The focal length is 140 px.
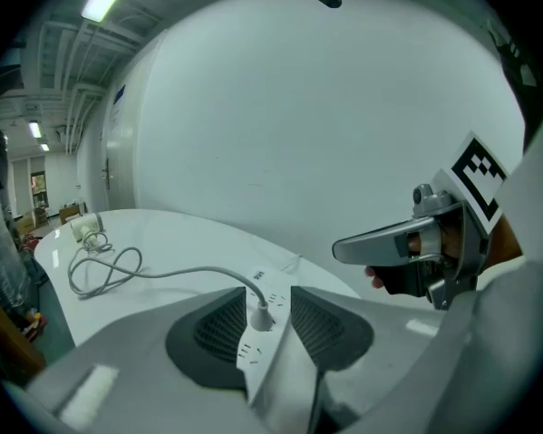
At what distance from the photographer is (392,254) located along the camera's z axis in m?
0.094

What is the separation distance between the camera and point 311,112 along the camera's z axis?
0.350m

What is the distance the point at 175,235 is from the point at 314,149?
1.641 feet

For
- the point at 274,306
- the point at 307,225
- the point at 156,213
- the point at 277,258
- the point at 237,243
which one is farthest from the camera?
the point at 156,213

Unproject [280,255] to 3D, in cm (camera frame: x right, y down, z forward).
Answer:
(2.4, 10.4, 35.7)

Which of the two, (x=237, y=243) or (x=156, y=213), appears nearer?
(x=237, y=243)

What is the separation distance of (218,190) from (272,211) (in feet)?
0.728

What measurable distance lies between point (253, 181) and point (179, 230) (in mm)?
300

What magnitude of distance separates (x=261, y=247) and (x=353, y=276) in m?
0.348

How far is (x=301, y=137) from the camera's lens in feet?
1.239

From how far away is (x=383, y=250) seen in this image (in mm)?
100

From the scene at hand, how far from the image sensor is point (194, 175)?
0.512 meters

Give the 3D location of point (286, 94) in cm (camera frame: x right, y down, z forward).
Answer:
(5.0, -38.8, 35.1)

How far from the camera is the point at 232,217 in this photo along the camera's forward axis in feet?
1.673

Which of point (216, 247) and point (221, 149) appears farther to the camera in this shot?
point (221, 149)

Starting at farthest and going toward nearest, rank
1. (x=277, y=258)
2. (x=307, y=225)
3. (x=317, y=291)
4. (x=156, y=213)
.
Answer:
(x=156, y=213)
(x=307, y=225)
(x=277, y=258)
(x=317, y=291)

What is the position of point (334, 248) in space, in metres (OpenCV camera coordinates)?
(0.068, 0.034, 0.138)

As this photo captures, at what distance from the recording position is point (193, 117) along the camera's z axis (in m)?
0.448

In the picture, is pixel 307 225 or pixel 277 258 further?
pixel 307 225

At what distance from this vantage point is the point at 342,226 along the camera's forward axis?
40.9 centimetres

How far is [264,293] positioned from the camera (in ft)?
0.627

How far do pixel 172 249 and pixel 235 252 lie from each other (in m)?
0.166

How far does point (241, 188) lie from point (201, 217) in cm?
23.3
